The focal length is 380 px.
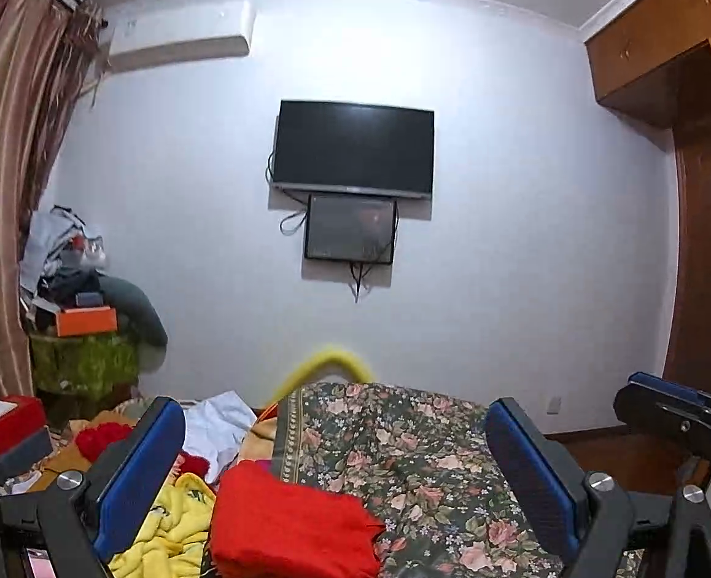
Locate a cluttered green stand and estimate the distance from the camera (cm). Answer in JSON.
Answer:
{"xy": [86, 354], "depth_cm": 127.6}

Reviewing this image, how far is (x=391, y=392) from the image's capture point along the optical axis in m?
1.028

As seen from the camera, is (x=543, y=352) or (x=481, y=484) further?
(x=543, y=352)

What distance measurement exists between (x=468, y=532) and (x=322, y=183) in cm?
149.9

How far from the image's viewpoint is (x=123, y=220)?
1.707 meters

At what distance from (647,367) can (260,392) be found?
94.71 inches

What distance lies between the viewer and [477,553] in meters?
0.473

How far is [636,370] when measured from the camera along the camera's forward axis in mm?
1889

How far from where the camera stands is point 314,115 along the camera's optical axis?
5.405 feet

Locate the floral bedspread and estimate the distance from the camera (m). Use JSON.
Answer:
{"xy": [455, 514], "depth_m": 0.545}

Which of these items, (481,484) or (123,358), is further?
(123,358)

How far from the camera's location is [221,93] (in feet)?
5.518

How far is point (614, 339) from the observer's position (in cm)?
186.1

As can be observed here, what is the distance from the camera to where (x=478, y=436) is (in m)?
0.919

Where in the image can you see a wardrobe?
(701, 206)

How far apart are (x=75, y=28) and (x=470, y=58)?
89.87 inches

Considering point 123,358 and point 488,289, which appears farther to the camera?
point 488,289

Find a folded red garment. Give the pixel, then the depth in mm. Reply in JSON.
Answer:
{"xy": [292, 532], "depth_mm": 449}

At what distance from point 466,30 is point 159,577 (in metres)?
2.449

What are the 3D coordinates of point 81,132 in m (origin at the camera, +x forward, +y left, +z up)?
(1.650, 1.604, 0.939)

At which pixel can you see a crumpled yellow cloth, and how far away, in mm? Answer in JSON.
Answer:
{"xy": [166, 562], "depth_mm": 381}

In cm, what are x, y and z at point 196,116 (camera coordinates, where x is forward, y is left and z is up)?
(168.7, 81.3, 90.4)
